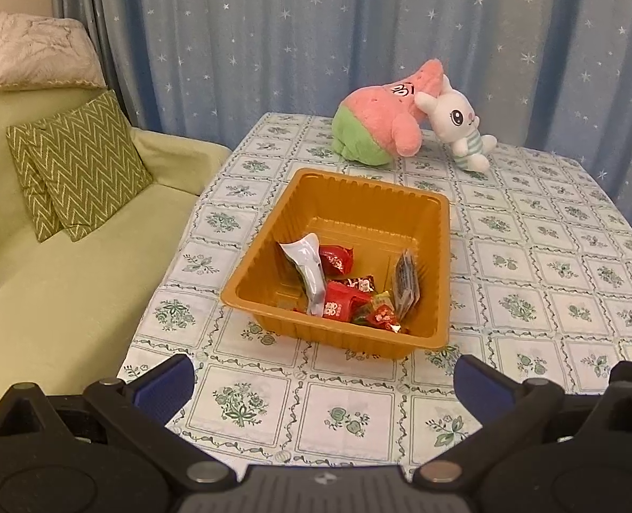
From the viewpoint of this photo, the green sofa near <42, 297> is 84.1cm away.
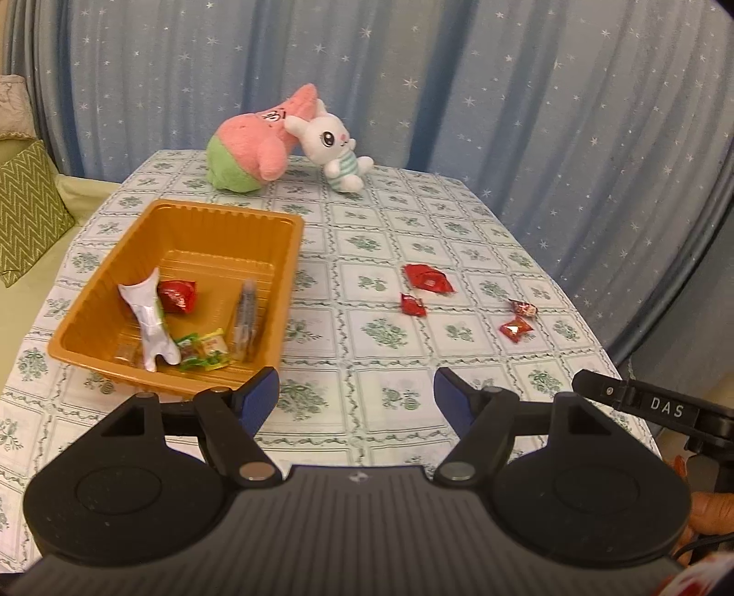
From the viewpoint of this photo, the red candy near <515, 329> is 42.5cm away.
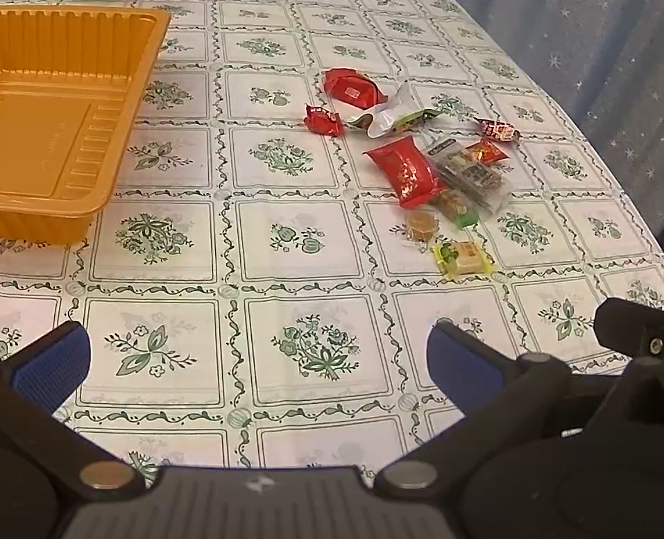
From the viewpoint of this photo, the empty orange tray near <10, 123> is 37.2cm away.
